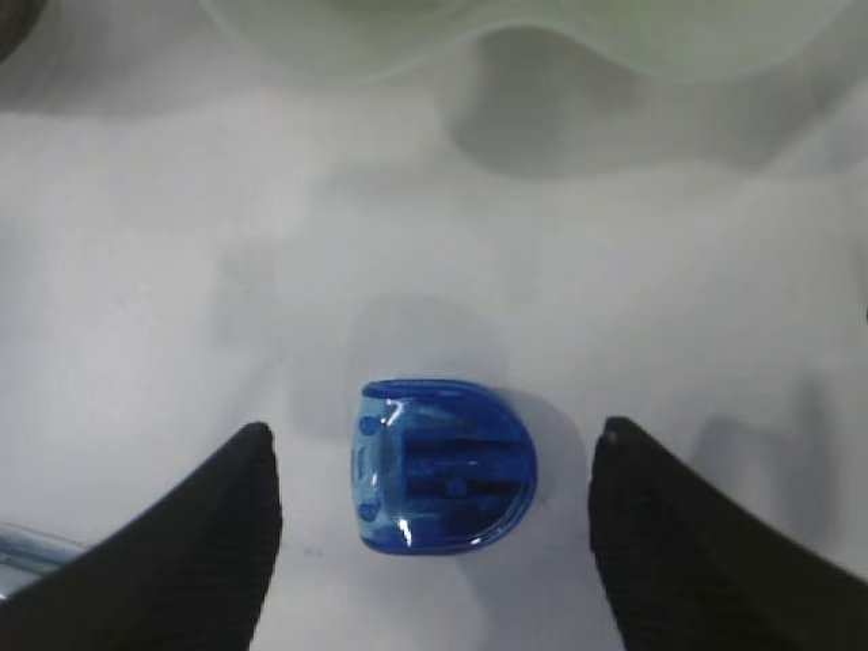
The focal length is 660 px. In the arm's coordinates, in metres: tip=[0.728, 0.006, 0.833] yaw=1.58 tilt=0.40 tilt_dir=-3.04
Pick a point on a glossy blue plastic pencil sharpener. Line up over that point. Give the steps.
Glossy blue plastic pencil sharpener: at (444, 457)
Spot straight below the gripper: (433, 410)
Gap right in the image: about 0.003 m
Gap up in the image: about -0.010 m
Image right, in the arm's axes = (cos(yaw), sin(yaw)) = (cos(1.58), sin(1.58)) = (-0.009, 1.000)
Image up, in the arm's axes = (-sin(yaw), cos(yaw)) = (-1.000, -0.009)
Move = gap right * image right + gap up * image up = 0.003 * (-0.009, 1.000) + (-0.010) * (-1.000, -0.009) = (0.010, 0.003) m
Goal = tip + move = (0.728, 0.006) + (0.010, 0.003) = (0.738, 0.009) m
Distance to move = sqrt(0.010^2 + 0.003^2) = 0.010 m
Already lined up (within 0.02 m)? 0.010 < 0.02, so yes
